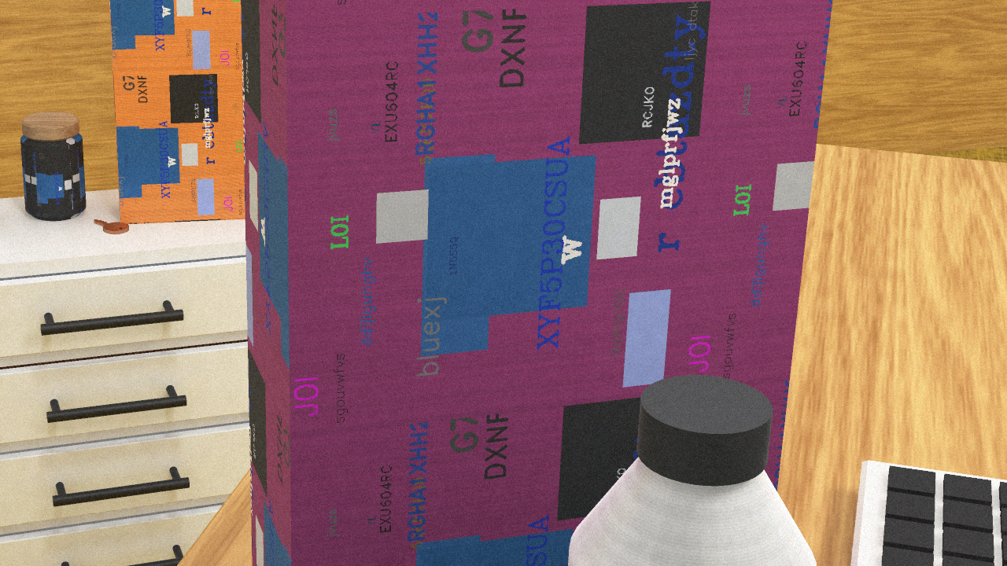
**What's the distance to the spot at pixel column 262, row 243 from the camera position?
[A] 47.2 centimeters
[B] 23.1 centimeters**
A

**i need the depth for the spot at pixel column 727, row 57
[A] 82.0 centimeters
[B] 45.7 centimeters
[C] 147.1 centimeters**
B

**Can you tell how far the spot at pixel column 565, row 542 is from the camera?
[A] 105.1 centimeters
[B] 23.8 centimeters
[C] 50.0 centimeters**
C

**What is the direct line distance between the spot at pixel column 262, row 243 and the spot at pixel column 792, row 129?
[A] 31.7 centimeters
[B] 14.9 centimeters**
B

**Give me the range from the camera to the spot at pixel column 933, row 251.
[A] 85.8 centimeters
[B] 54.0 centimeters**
A

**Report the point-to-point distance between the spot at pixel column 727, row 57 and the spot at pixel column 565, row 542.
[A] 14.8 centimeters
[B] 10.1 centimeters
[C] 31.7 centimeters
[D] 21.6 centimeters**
A

